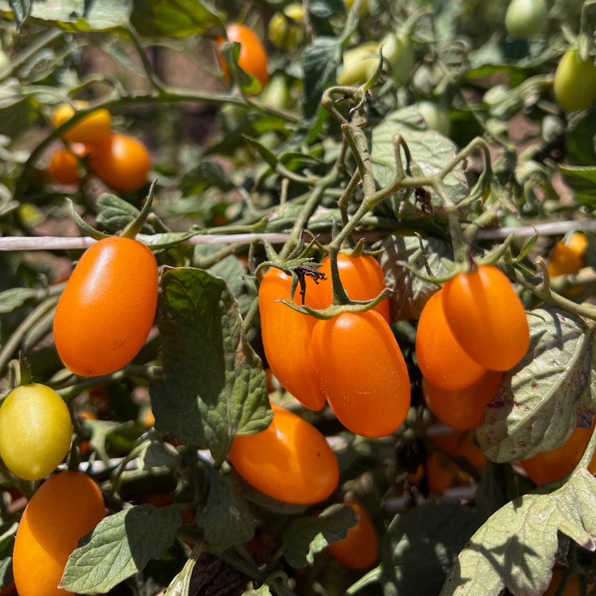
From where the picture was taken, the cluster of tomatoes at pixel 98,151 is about 0.39 meters away.
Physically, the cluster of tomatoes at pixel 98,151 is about 0.05 meters in length.
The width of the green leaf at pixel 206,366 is 0.03 meters.
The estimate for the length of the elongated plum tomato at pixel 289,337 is 0.04 meters.
